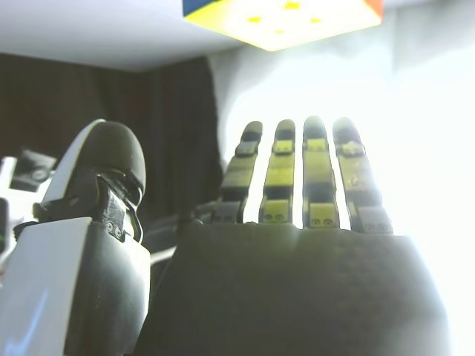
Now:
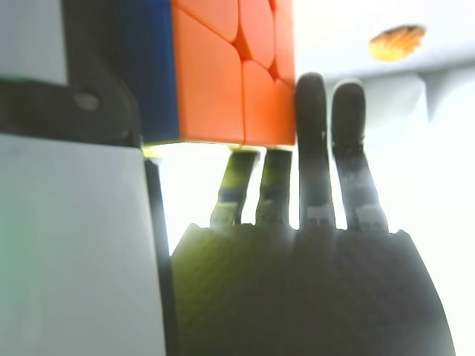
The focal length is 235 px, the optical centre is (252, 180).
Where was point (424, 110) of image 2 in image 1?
out of view
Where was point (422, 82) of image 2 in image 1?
out of view
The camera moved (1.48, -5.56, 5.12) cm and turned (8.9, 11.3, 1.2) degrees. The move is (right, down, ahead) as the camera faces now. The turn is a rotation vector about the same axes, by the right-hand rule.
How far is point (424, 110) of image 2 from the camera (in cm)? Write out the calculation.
Same point in image 1: out of view, so can't triangulate
Estimated depth ≈ 30.7 cm
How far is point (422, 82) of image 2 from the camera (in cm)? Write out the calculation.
Same point in image 1: out of view, so can't triangulate
Estimated depth ≈ 30.7 cm
